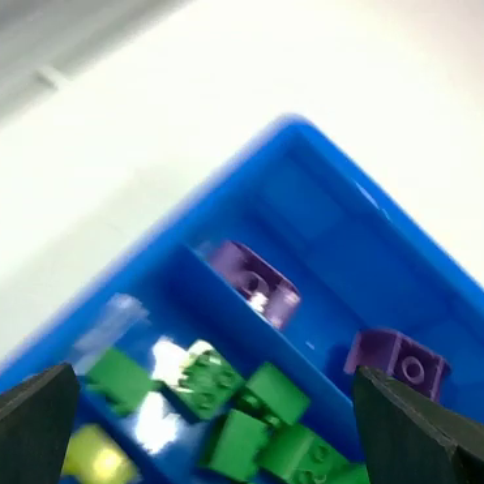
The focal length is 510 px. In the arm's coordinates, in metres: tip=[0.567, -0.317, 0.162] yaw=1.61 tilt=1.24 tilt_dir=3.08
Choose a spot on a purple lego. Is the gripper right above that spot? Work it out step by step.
Purple lego: at (273, 296)
Where the gripper would land: (157, 434)
Error right in the image ≈ 0.061 m
Error up in the image ≈ 0.077 m
Image right, in the arm's axes = (cos(yaw), sin(yaw)) = (cos(1.61), sin(1.61)) = (-0.039, 0.999)
Image up, in the arm's axes = (-sin(yaw), cos(yaw)) = (-0.999, -0.039)
Move = error right × image right + error up × image up = 0.061 × (-0.039, 0.999) + 0.077 × (-0.999, -0.039) = (-0.079, 0.058) m
New position = tip + move = (0.567, -0.317) + (-0.079, 0.058) = (0.488, -0.259) m
Length of the move = √((-0.079)² + 0.058²) = 0.098 m
Lined up (within 0.02 m)? 0.098 ≥ 0.02, so no
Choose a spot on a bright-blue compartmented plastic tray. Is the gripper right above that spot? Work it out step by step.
Bright-blue compartmented plastic tray: at (292, 198)
Where the gripper would land: (157, 434)
Error right in the image ≈ 0.067 m
Error up in the image ≈ 0.130 m
Image right, in the arm's axes = (cos(yaw), sin(yaw)) = (cos(1.61), sin(1.61)) = (-0.039, 0.999)
Image up, in the arm's axes = (-sin(yaw), cos(yaw)) = (-0.999, -0.039)
Move = error right × image right + error up × image up = 0.067 × (-0.039, 0.999) + 0.130 × (-0.999, -0.039) = (-0.132, 0.062) m
New position = tip + move = (0.567, -0.317) + (-0.132, 0.062) = (0.435, -0.255) m
Length of the move = √((-0.132)² + 0.062²) = 0.146 m
Lined up (within 0.02 m)? 0.146 ≥ 0.02, so no
